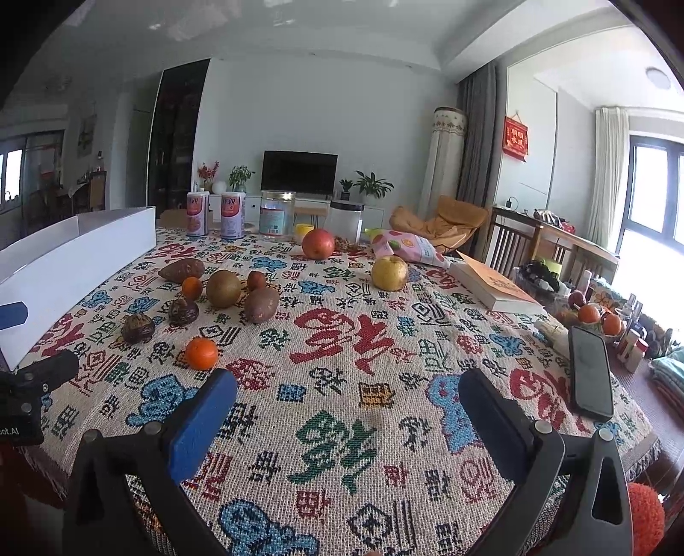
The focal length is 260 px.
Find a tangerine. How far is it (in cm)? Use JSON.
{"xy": [201, 352], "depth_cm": 21.2}
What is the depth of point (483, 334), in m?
0.350
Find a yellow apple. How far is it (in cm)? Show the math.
Location: (389, 272)
Opposite edges: (370, 273), (408, 273)
Size in pixels = 408 - 370 = 38 px
Real size ≈ 6.3 cm
Depth = focal length · real size / size in pixels = 260 · 6.3 / 38 = 43.1 cm
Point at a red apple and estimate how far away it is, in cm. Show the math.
Location: (317, 243)
Opposite edges: (301, 244), (334, 244)
Size in pixels = 334 - 301 = 33 px
Real size ≈ 6.9 cm
Depth = focal length · real size / size in pixels = 260 · 6.9 / 33 = 54.4 cm
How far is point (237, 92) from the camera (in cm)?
234.6
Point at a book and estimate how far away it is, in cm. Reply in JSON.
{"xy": [496, 286], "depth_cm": 44.7}
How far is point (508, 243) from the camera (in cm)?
195.3
